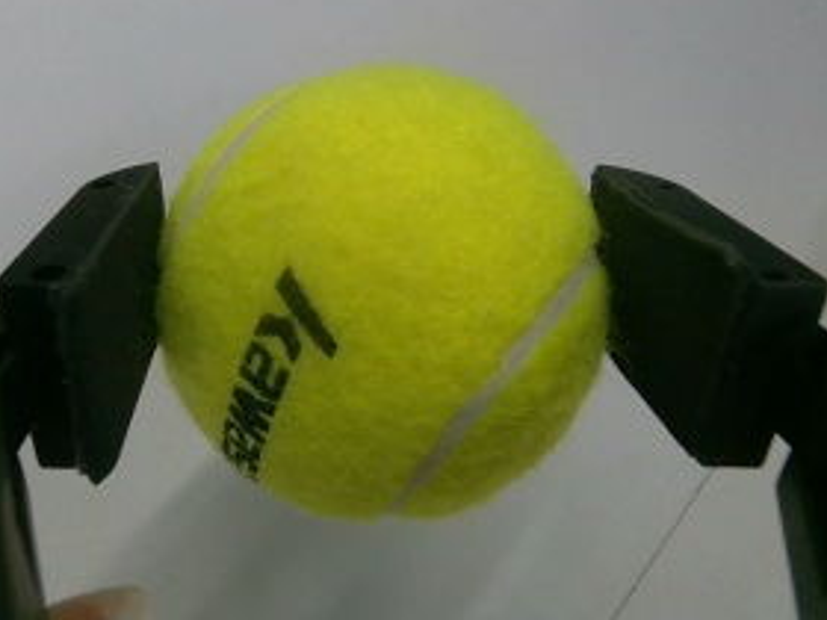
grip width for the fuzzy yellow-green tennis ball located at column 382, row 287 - 2in
